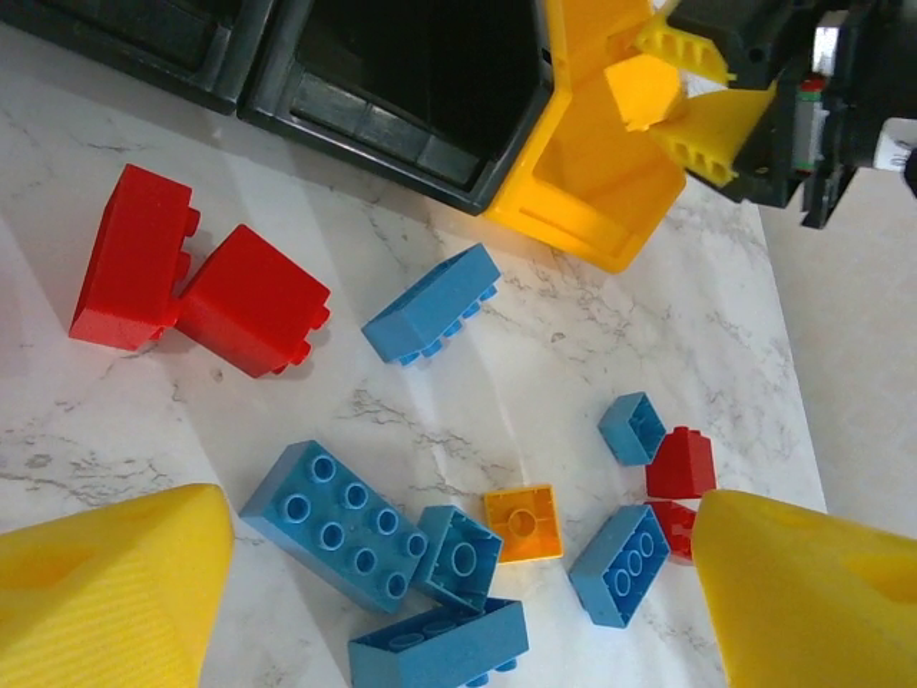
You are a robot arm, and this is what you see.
lateral/vertical alignment correction for the small yellow lego located at (x=523, y=519)
[millimetres]
=> 28 to the right, then 128 down
Q: lateral offset of the yellow bin located at (x=591, y=187) from the end effector's fingertips. [millimetres]
=> 83 to the right
what sideways move puts the gripper in line with the long blue brick located at (x=427, y=314)? [millimetres]
=> 15 to the left
How deep is the yellow bin located at (x=591, y=187) relative to the fingertips, in the gripper's pointing direction? [millimetres] Leave out the unit.
=> 310
